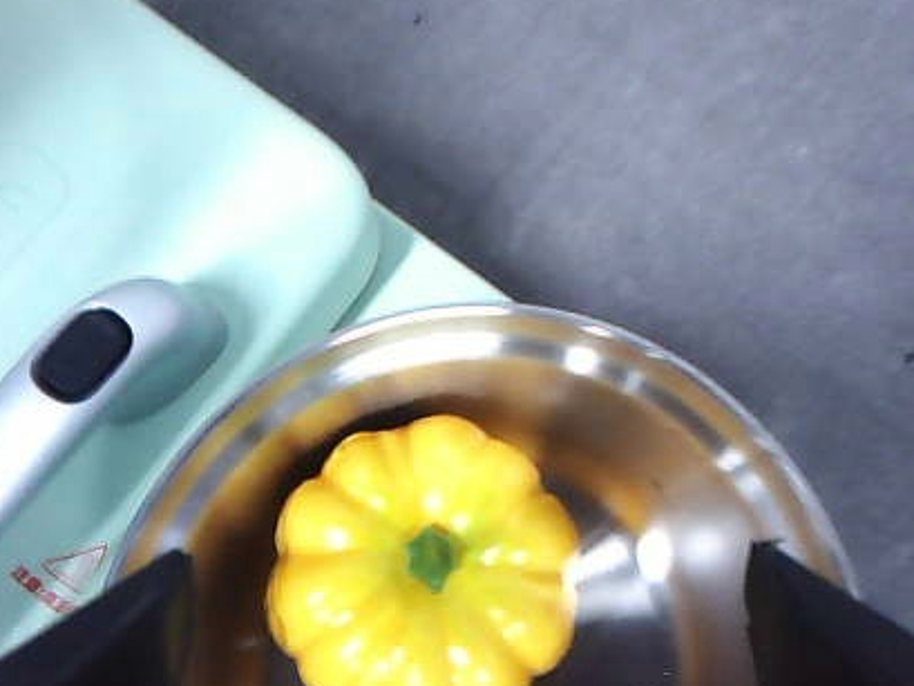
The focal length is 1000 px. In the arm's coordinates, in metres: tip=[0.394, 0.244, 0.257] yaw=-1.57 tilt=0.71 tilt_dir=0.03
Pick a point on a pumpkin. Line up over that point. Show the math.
Pumpkin: at (423, 573)
Going straight down, the gripper lands at: (478, 637)
Offset right in the picture ≈ -0.013 m
Offset up in the picture ≈ 0.014 m
Picture right, in the arm's axes = (cos(yaw), sin(yaw)) = (cos(-1.57), sin(-1.57)) = (0.001, -1.000)
Picture up, in the arm's axes = (-sin(yaw), cos(yaw)) = (1.000, 0.001)
Move = offset right × picture right + offset up × picture up = -0.013 × (0.001, -1.000) + 0.014 × (1.000, 0.001) = (0.014, 0.013) m
New position = tip + move = (0.394, 0.244) + (0.014, 0.013) = (0.408, 0.257) m
Distance to move = √(0.014² + 0.013²) = 0.019 m
Lined up already (within 0.02 m)? 0.019 < 0.02, so yes
